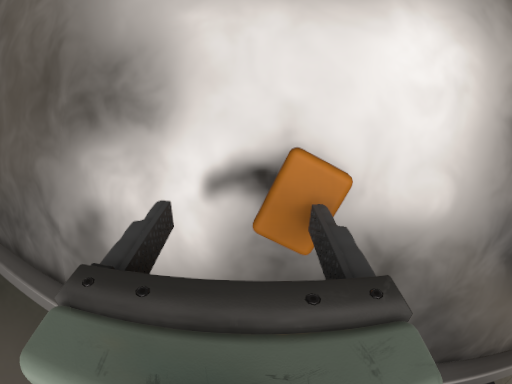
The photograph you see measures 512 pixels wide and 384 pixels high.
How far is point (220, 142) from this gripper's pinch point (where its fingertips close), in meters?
0.059

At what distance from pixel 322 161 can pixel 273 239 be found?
0.066 metres

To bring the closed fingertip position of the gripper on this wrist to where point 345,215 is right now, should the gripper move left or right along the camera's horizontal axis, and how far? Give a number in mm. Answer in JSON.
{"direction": "right", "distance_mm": 80}

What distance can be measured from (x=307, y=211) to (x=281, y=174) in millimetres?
31

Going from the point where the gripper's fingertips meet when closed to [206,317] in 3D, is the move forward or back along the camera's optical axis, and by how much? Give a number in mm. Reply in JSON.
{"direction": "back", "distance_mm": 103}

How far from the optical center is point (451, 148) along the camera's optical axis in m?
0.158

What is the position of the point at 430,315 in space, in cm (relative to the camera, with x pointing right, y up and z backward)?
(18.9, -13.3, -20.4)

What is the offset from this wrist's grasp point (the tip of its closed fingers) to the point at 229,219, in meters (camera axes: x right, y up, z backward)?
(-0.011, -0.006, -0.038)

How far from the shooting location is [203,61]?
0.169 meters

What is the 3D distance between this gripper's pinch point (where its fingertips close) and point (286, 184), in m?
0.037

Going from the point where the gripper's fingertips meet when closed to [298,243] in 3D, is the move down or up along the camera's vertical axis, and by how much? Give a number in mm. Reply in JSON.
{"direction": "down", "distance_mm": 22}

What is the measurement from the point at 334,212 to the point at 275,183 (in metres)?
0.046

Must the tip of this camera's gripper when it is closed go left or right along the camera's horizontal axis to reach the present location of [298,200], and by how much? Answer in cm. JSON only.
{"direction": "right", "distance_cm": 3.9}

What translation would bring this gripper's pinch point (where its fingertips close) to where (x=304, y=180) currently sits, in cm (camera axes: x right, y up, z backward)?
(4.2, 2.3, -0.3)

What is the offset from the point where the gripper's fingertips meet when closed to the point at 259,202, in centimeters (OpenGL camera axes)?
(1.3, 0.8, -3.1)

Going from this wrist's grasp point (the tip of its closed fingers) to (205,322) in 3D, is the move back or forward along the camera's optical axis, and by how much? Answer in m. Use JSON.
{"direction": "back", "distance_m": 0.105}

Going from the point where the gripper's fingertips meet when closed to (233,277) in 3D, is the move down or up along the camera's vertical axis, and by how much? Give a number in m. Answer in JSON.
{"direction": "down", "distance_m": 0.061}

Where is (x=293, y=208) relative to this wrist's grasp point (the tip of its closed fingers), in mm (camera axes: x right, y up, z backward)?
(36, 4, -9)

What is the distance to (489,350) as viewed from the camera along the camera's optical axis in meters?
0.211

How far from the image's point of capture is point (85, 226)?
0.754 ft
